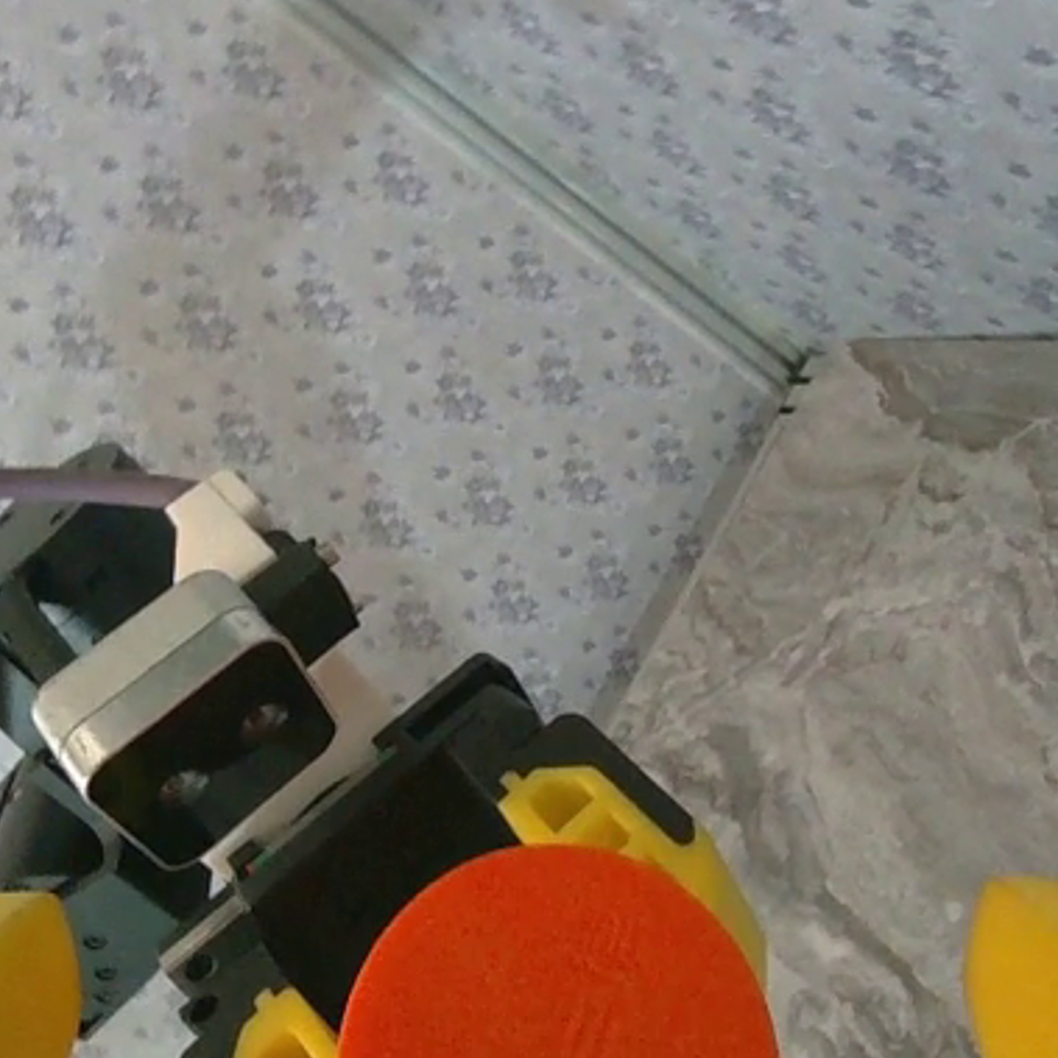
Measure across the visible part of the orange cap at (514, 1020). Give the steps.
Actual size ≈ 4.7 cm
Endpoints: (344, 1020), (769, 1020)
Size in pixels = 769 − 344 = 425 px
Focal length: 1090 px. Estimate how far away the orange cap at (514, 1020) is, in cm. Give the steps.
Depth = focal length × actual size ÷ size in pixels = 1090 × 4.7 ÷ 425 = 12.1 cm
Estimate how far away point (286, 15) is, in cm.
78.9
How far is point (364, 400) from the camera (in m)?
0.846
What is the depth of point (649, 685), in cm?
85.8
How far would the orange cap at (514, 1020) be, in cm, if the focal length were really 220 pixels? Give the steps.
Depth = focal length × actual size ÷ size in pixels = 220 × 4.7 ÷ 425 = 2.4 cm
